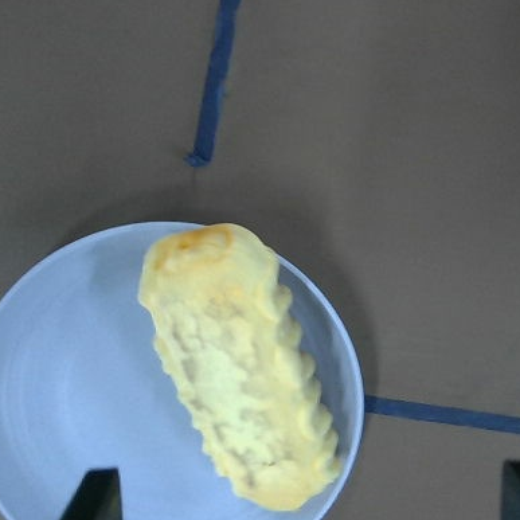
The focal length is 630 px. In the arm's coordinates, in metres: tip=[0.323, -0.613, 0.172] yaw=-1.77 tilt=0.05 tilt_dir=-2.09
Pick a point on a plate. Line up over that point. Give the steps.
Plate: pixel (71, 397)
Going straight down, the gripper lands at: (275, 350)
Gap right in the image: about -0.106 m
Gap up in the image: about -0.038 m
Image right, in the arm's axes = (cos(yaw), sin(yaw)) = (cos(-1.77), sin(-1.77)) = (-0.198, -0.980)
Image up, in the arm's axes = (-sin(yaw), cos(yaw)) = (0.980, -0.198)
Move = gap right * image right + gap up * image up = -0.106 * (-0.198, -0.980) + (-0.038) * (0.980, -0.198) = (-0.016, 0.111) m
Goal = tip + move = (0.323, -0.613) + (-0.016, 0.111) = (0.307, -0.502) m
Length of the move = sqrt((-0.016)^2 + 0.111^2) = 0.112 m
Already lined up (within 0.02 m)? 0.112 >= 0.02, so no
